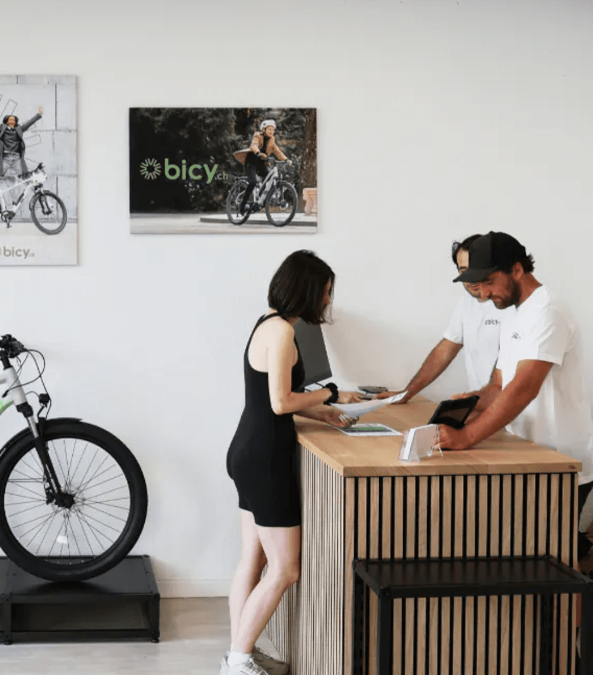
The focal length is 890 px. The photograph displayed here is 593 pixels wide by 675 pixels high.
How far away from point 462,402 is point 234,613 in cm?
115

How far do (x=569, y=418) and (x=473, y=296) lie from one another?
1.02 meters

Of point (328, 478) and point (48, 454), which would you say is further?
point (48, 454)

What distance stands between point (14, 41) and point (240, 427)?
2142 millimetres

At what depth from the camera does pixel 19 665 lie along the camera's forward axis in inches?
133

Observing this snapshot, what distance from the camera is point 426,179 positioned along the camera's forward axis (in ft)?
13.7

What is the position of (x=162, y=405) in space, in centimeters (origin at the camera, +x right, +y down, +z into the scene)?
(-62, 31, 414)

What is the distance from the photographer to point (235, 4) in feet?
13.3

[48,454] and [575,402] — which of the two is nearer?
[575,402]

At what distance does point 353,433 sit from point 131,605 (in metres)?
1.56

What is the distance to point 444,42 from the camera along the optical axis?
414cm

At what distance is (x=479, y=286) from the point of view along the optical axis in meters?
3.00

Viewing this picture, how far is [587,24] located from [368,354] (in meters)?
1.86

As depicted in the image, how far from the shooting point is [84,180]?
4039 mm

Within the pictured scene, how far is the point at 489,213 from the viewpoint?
13.8 feet

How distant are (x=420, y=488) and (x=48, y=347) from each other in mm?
2183

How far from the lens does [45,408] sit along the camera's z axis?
4.07 metres

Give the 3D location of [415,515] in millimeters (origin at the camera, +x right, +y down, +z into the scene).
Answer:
(337, 503, 2523)

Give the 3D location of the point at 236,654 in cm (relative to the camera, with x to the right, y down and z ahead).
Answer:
(-21, 109, 306)

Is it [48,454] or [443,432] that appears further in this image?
[48,454]

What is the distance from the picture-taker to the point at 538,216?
4234 mm
